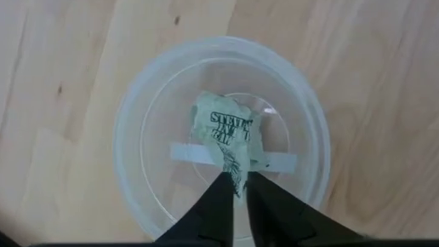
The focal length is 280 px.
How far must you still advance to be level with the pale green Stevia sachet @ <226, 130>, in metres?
0.056 m
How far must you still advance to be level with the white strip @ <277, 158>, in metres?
0.056 m
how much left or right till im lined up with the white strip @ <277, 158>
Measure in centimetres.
3.0 cm right
